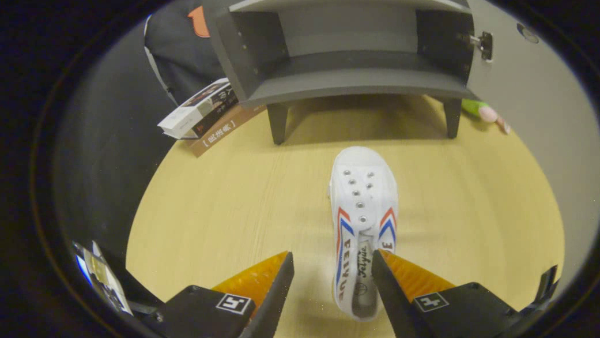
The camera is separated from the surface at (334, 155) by 28 cm.
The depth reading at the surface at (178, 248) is 24 cm.
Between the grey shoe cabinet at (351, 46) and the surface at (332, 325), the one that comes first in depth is the surface at (332, 325).
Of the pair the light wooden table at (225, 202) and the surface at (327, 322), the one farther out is the light wooden table at (225, 202).
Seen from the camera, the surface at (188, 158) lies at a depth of 40 cm.
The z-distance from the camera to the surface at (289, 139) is 33 cm.
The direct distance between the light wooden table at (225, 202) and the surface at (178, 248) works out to 13 cm.
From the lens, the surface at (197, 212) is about 28 cm away.
